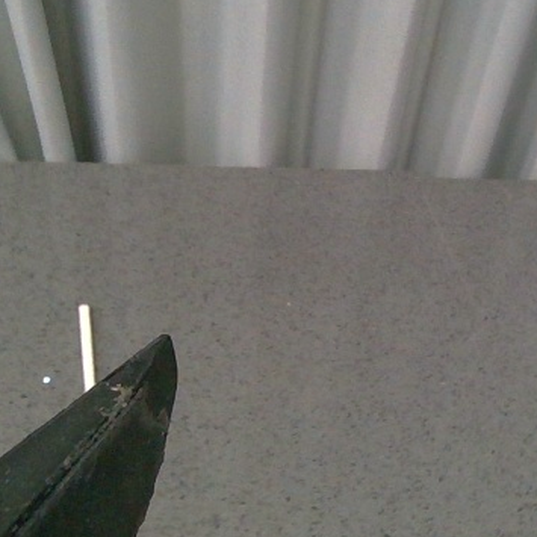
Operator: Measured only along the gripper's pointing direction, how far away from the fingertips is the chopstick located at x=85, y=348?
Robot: 9.6 in.
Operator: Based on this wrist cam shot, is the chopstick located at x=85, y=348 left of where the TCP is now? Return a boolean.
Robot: True
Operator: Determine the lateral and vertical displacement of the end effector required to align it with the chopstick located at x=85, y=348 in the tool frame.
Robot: Left by 8.0 in and down by 8.7 in.
